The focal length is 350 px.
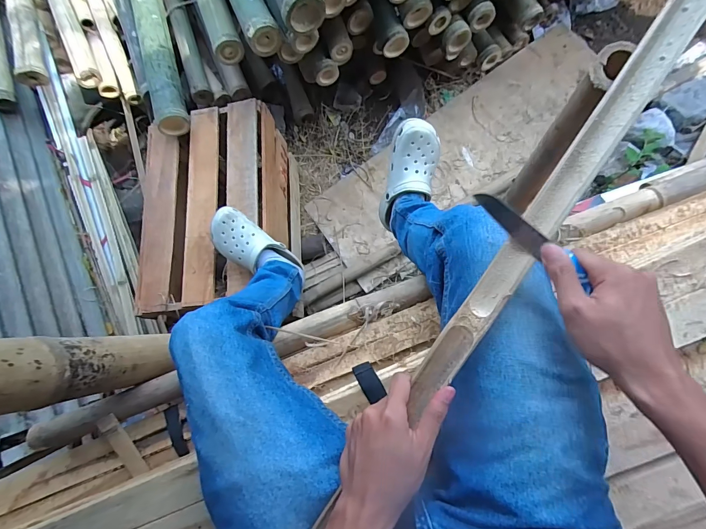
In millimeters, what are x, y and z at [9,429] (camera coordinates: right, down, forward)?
(-912, 439, 878)

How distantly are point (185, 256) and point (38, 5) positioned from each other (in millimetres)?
1269

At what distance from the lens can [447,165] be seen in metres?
1.294

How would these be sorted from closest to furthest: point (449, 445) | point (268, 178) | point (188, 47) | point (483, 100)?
point (449, 445) < point (268, 178) < point (188, 47) < point (483, 100)

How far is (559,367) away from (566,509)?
0.120m

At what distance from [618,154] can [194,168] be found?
1.298 metres

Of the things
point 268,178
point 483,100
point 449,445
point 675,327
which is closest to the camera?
point 449,445

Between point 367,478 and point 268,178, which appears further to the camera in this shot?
point 268,178

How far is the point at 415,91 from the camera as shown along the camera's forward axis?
1.316 m

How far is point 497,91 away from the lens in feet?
4.332

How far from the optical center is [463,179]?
4.191ft

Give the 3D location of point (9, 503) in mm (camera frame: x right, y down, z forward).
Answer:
(-558, 389, 533)

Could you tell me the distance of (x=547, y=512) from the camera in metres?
0.299

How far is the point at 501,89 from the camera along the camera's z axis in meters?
1.320

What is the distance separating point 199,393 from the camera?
367 mm

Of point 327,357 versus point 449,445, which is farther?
point 327,357

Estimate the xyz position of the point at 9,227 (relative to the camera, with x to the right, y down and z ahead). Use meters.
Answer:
(-1.105, -0.116, 1.091)

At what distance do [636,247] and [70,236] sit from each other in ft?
5.297

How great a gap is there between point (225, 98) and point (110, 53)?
465 mm

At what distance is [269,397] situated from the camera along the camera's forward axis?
37.7cm

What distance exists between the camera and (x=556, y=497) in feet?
0.997

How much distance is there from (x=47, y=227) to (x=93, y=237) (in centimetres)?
13.9

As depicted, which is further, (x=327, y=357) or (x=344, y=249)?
(x=344, y=249)
